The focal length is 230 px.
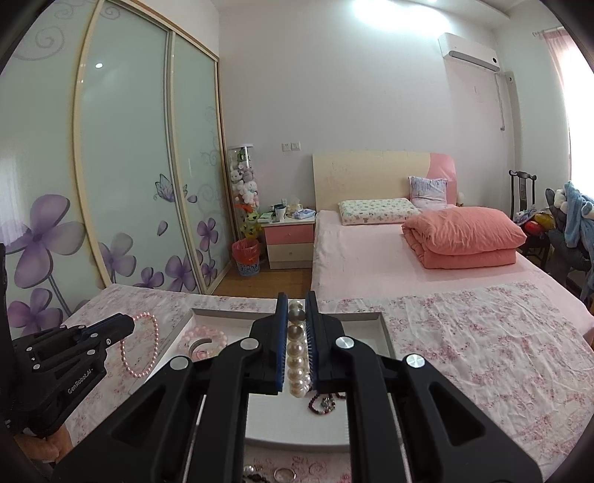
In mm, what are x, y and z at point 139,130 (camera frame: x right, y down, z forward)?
(-930, -656, 1003)

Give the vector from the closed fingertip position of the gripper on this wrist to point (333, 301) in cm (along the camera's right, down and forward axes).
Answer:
(6.9, 7.7, 29.1)

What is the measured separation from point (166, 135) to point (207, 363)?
1.658 m

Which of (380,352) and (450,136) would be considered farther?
(450,136)

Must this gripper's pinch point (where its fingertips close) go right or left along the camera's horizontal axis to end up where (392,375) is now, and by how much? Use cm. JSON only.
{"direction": "right", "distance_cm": 3.0}

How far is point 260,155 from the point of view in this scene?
213.5 centimetres

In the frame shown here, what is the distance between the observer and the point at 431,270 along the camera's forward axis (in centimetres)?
102.6

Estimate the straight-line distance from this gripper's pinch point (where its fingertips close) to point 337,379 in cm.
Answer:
6.8

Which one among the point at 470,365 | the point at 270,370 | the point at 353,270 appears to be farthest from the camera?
the point at 353,270

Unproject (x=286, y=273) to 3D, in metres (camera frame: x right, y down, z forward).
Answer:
(-0.093, 0.287, 2.040)

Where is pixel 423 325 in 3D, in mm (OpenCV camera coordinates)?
(209, 139, 318)

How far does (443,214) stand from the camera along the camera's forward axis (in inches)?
43.98

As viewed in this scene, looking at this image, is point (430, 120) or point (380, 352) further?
point (430, 120)

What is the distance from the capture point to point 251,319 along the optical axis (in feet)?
1.171

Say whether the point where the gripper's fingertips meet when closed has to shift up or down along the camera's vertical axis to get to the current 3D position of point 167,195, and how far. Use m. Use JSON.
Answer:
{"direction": "up", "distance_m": 0.341}

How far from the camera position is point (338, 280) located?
106.1 centimetres

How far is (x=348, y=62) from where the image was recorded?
5.590 ft

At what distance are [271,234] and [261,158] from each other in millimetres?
779

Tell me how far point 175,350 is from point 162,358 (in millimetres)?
33

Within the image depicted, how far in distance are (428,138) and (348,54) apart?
1.169 meters

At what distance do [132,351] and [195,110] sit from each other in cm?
189.6

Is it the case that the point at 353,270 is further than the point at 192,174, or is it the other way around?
the point at 192,174

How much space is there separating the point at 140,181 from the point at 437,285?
1.668 metres

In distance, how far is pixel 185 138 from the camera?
1474 mm

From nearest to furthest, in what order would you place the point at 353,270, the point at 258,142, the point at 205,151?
1. the point at 353,270
2. the point at 205,151
3. the point at 258,142

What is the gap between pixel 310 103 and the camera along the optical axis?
1.911 meters

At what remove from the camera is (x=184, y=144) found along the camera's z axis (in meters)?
1.469
